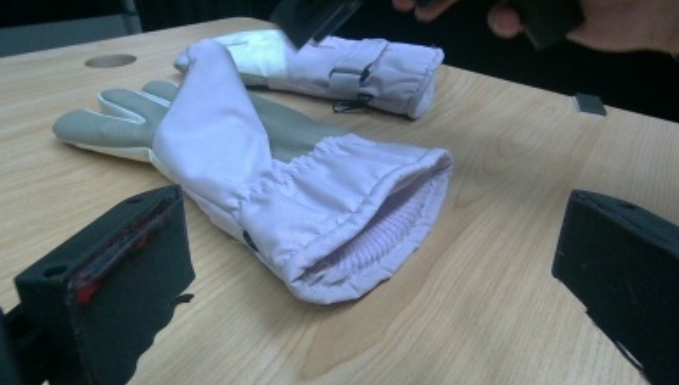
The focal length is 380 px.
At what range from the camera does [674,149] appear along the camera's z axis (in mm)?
280

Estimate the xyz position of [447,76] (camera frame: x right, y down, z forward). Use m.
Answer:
(0.114, -0.123, 0.400)

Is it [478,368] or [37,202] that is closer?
[478,368]

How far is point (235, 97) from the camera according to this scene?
216 mm

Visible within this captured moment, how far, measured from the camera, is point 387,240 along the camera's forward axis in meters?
0.172

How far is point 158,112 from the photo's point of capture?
0.232 metres

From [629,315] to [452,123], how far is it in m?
0.248

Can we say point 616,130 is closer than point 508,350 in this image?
No

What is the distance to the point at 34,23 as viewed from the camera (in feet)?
2.874

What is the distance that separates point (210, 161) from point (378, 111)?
17.5 centimetres

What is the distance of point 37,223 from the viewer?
0.612 feet

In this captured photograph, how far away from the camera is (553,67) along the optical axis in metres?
0.425

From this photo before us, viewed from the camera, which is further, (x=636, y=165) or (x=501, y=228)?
(x=636, y=165)

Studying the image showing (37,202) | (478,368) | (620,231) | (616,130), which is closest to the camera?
(620,231)

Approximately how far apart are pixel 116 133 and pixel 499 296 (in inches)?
8.67

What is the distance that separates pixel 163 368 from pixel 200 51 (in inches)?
7.17

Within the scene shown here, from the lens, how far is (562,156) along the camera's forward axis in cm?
26.7

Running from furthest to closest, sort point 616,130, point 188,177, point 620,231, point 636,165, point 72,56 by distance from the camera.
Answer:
1. point 72,56
2. point 616,130
3. point 636,165
4. point 188,177
5. point 620,231

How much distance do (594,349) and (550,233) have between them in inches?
2.66

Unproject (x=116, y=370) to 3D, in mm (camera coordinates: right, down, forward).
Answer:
(-39, 31, 66)

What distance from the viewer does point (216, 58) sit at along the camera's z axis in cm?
23.0

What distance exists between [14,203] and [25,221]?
2.1 cm

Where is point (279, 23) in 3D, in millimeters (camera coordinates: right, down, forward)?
(-32, -91, 201)
